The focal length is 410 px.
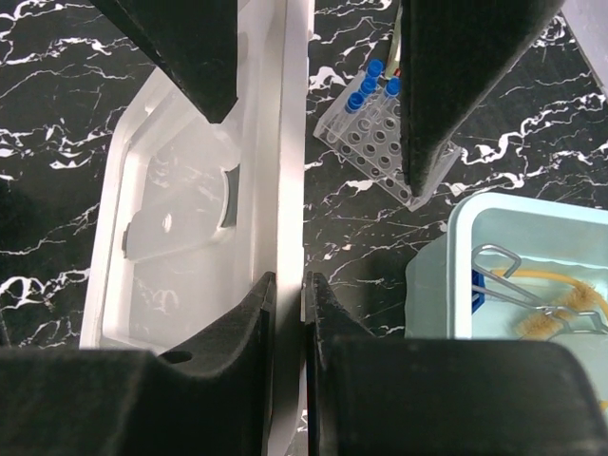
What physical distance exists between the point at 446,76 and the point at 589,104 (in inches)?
21.86

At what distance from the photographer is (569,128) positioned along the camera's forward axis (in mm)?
491

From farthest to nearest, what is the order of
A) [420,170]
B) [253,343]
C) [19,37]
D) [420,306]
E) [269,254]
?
1. [19,37]
2. [420,306]
3. [269,254]
4. [420,170]
5. [253,343]

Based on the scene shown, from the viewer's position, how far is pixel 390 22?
481mm

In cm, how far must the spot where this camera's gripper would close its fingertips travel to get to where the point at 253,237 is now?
2.1

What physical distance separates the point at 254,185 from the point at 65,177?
0.302 m

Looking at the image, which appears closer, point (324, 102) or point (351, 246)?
point (351, 246)

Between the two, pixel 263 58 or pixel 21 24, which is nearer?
pixel 263 58

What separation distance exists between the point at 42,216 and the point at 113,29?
0.202 m

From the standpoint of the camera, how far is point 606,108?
508mm

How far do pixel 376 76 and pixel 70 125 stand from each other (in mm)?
289

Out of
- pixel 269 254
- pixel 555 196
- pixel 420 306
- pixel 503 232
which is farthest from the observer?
pixel 555 196

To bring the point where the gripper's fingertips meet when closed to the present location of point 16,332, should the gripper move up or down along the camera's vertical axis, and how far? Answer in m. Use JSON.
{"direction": "down", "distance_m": 0.068}

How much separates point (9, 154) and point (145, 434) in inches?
17.22

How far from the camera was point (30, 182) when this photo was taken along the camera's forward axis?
14.80 inches

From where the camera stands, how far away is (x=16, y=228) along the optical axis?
365mm

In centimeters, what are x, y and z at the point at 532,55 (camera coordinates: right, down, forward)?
(28.7, -21.6, 50.7)

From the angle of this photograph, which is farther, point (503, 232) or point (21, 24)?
point (21, 24)

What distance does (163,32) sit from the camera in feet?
0.394

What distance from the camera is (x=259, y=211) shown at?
0.149 m

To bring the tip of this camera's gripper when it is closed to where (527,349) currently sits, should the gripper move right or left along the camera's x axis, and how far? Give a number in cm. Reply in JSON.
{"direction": "right", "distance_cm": 2.3}

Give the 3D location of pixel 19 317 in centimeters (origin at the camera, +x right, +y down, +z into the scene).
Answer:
(-24.0, 7.6, 34.9)

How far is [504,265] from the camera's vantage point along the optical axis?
37.4cm

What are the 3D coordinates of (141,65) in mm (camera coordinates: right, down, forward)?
(-164, -164, 418)

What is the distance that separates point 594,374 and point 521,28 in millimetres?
396

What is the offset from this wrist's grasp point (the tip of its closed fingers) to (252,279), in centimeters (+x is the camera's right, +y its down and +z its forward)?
(-1.4, 0.0, 0.1)

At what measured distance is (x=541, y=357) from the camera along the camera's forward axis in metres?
0.033
